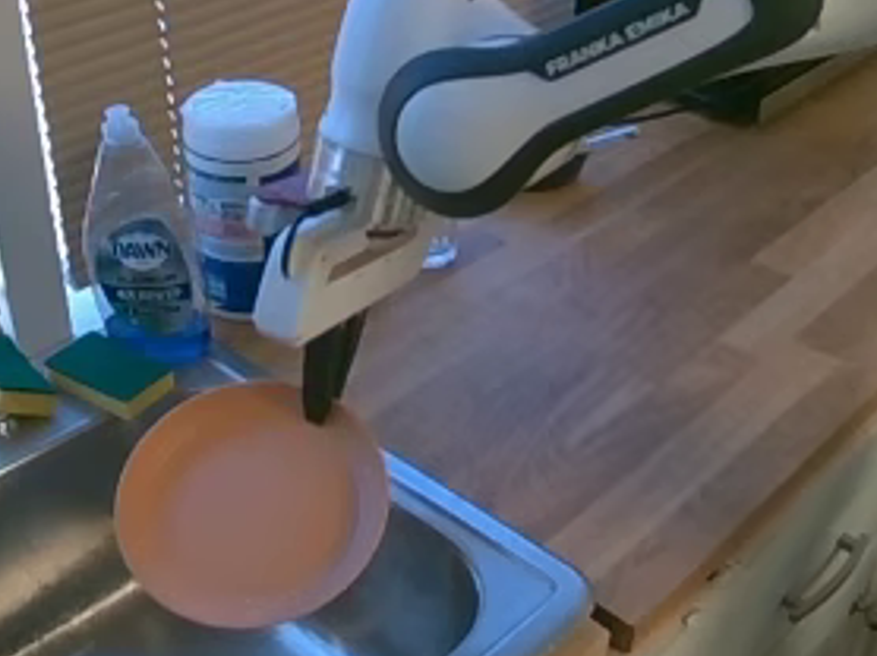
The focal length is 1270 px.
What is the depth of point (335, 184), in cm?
85.6
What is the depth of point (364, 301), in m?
0.92
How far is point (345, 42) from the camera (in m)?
0.84
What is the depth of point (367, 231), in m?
0.88
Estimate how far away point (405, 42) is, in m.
0.82
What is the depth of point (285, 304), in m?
0.83
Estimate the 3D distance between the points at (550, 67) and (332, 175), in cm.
20.2
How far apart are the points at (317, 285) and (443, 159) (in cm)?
15.3
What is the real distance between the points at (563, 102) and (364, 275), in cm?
24.5
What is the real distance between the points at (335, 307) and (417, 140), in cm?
18.5
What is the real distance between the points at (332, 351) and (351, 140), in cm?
16.5
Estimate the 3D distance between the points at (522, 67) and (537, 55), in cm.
1.1
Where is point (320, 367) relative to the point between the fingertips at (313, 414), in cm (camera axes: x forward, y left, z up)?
-3.1, -0.5, 3.9
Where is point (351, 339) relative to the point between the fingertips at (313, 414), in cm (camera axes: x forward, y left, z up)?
-1.9, -2.9, 5.9
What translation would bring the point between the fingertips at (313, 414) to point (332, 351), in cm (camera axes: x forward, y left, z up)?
-4.2, -1.5, 5.2
